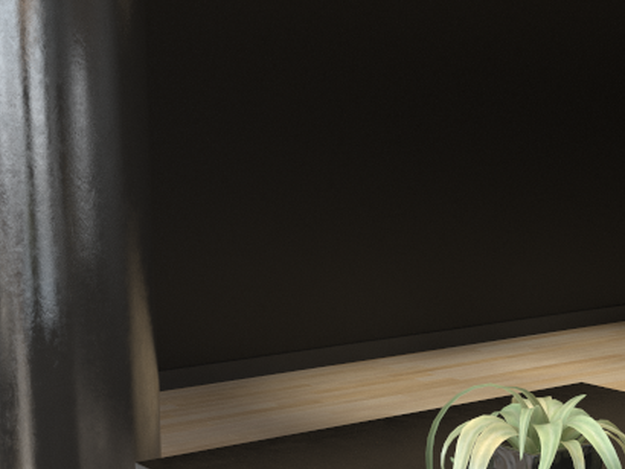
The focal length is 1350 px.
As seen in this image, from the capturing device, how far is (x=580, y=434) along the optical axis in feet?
6.70

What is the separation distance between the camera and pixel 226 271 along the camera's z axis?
8.27m

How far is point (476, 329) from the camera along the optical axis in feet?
31.1

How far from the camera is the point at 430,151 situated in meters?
9.14

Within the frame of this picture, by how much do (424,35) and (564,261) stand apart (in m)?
2.06

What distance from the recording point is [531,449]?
2.01 metres

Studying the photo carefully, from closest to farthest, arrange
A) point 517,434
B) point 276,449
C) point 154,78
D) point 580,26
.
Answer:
point 517,434, point 276,449, point 154,78, point 580,26

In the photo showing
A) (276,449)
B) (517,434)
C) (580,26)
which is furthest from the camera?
(580,26)

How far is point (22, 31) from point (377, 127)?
5.68 metres

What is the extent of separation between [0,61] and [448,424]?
4.60 ft

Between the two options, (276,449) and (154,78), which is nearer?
(276,449)

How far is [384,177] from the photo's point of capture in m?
8.93

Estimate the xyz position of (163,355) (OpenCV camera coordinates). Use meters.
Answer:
(-0.89, 0.72, 8.05)

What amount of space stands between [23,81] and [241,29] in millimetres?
4982

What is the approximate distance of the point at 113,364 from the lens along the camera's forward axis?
3541mm

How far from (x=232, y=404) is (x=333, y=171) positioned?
1787 millimetres

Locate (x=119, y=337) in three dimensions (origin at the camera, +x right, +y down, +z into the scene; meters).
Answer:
(-0.51, 0.27, 3.56)

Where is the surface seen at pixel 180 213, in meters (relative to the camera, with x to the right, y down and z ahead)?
(-0.78, -0.12, 8.06)

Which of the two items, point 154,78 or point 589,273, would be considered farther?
point 589,273

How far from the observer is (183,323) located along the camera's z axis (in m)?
8.12

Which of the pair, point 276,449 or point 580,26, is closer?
point 276,449

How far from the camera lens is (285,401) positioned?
25.4ft

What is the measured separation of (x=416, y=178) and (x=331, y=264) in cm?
86
